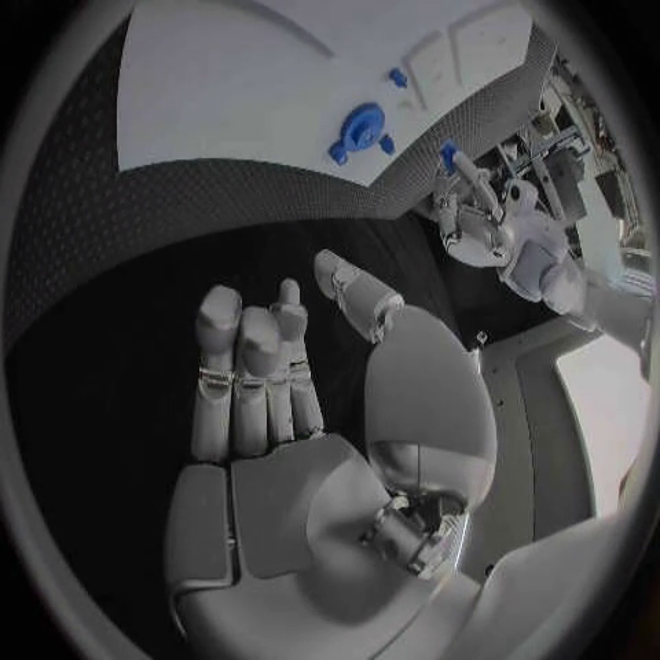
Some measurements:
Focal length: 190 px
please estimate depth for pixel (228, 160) approx. 0.140 meters
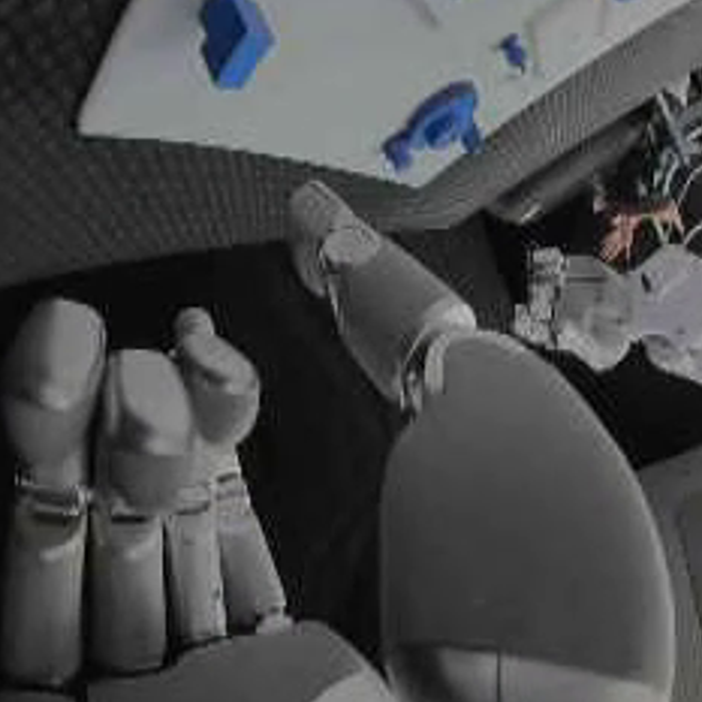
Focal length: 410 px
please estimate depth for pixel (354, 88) approx. 0.218 meters
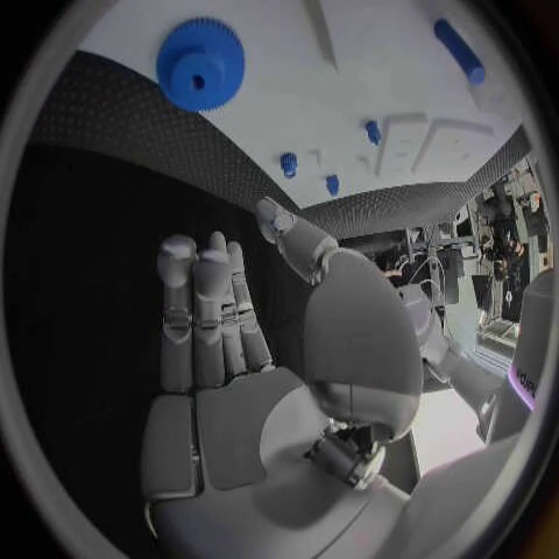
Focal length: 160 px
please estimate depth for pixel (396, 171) approx. 0.181 meters
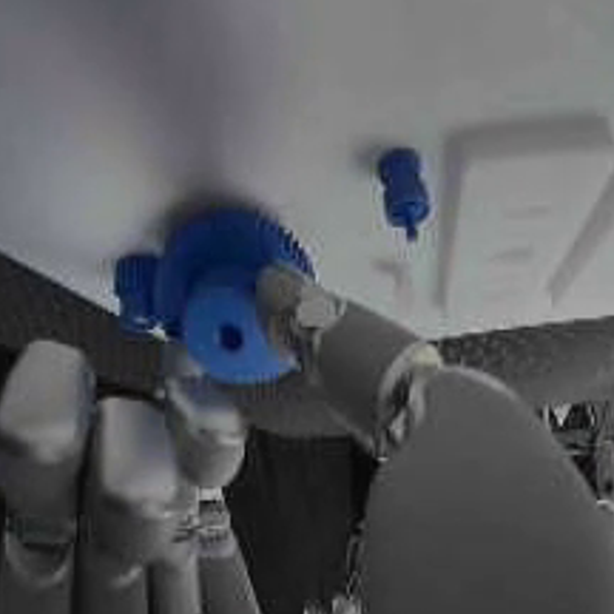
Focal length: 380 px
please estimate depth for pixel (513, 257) approx. 0.155 meters
